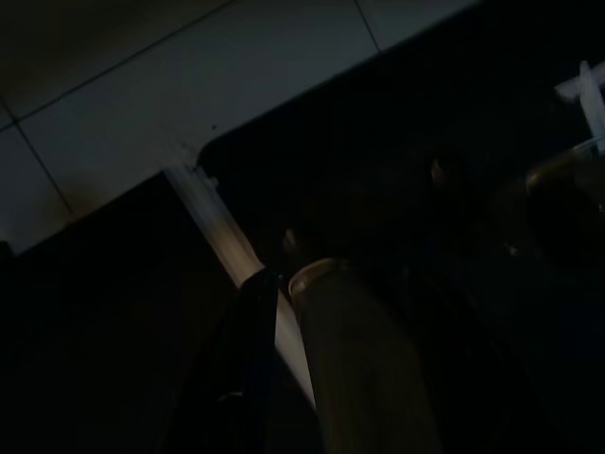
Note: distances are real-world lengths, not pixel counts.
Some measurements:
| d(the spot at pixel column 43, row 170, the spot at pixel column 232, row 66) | 316 millimetres. |
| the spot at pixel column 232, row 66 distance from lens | 575 millimetres. |
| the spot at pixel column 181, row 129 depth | 571 millimetres. |
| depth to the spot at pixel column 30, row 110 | 555 millimetres. |
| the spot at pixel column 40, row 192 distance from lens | 560 millimetres. |
